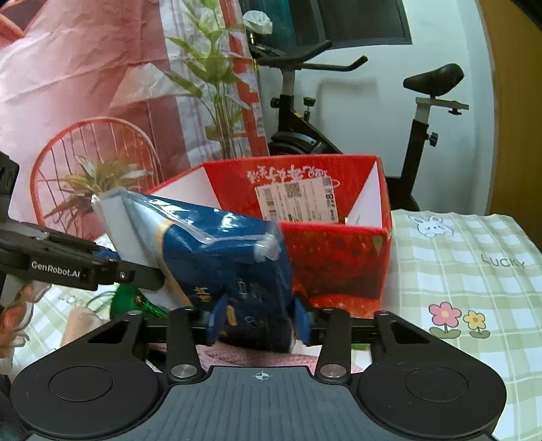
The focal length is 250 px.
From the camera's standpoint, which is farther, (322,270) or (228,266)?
(322,270)

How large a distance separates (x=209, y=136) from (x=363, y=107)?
0.762 meters

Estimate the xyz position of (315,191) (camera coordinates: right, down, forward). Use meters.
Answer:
(0.087, -0.070, 0.380)

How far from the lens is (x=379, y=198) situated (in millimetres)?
204

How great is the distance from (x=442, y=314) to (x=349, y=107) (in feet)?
3.829

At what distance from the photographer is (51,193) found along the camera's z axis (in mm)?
487

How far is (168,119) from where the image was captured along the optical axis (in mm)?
706

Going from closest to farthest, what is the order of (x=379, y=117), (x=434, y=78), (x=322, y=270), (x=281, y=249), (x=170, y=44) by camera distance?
(x=281, y=249) → (x=322, y=270) → (x=434, y=78) → (x=170, y=44) → (x=379, y=117)

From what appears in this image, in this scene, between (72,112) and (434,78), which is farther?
(434,78)

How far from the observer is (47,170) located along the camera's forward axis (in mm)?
464

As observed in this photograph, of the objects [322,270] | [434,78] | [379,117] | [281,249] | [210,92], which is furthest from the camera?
[379,117]

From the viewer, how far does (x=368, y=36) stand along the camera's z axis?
0.911m

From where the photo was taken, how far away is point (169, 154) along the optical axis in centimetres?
74.7

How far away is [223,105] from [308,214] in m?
0.667

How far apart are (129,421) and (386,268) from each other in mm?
169

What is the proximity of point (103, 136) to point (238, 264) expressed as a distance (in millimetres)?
679

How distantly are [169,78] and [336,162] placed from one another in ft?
2.117

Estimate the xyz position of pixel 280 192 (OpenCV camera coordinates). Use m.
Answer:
(0.035, -0.072, 0.406)

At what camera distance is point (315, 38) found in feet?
3.608

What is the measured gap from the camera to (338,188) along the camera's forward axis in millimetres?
363

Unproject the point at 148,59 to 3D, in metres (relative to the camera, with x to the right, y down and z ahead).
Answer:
(-0.340, -0.545, 0.582)

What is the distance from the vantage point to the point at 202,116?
0.798 metres
